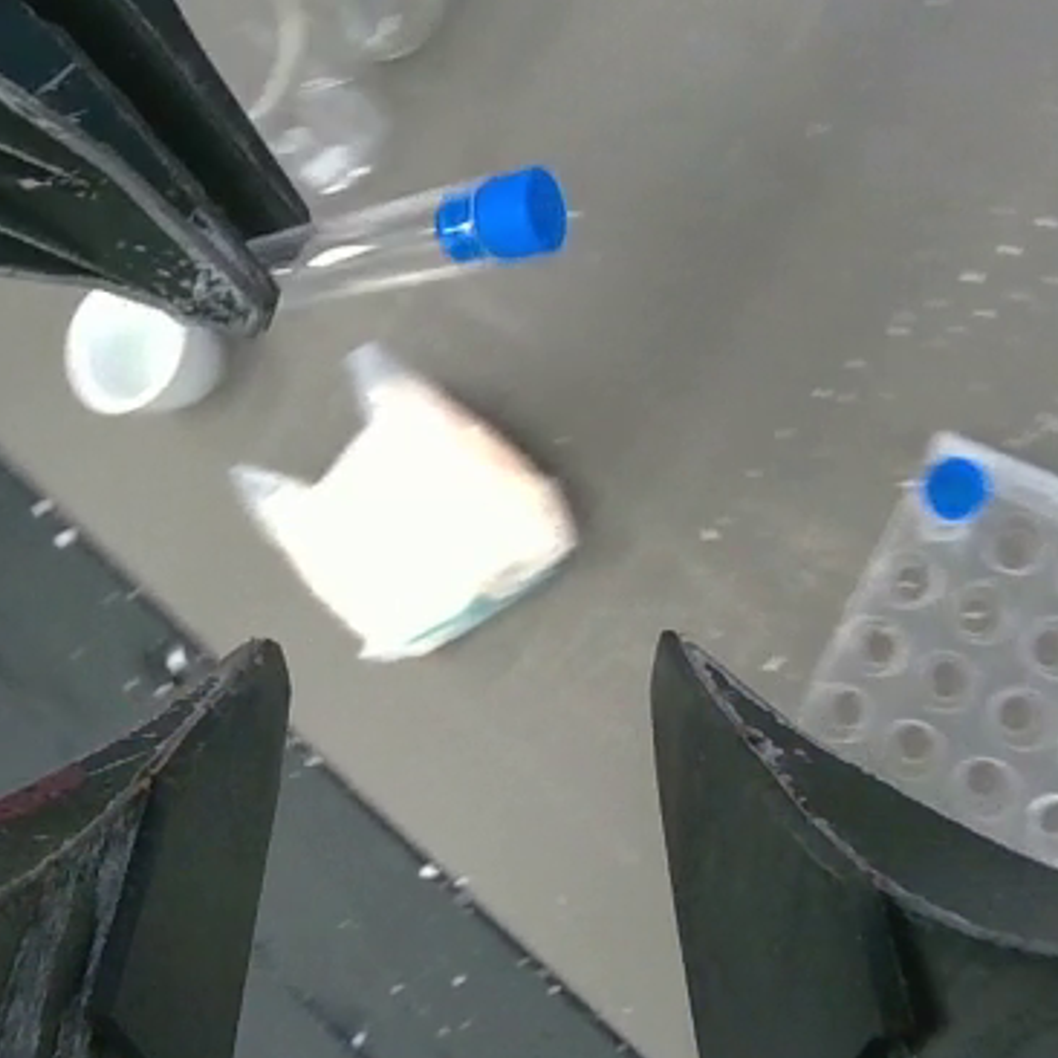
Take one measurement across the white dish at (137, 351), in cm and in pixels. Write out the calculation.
Actual size: about 5.2 cm
Edges: (63, 340), (211, 389)
Size in pixels = sqrt((211 - 63)^2 + (389 - 340)^2) = 156 px
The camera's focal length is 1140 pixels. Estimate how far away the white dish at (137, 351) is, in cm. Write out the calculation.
Distance = focal length * actual size / size in pixels = 1140 * 5.2 / 156 = 38.0 cm
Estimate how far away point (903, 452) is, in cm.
31.7
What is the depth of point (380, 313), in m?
0.384
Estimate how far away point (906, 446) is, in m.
0.317
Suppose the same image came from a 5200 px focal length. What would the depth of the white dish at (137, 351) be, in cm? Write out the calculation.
Distance = focal length * actual size / size in pixels = 5200 * 5.2 / 156 = 173.3 cm
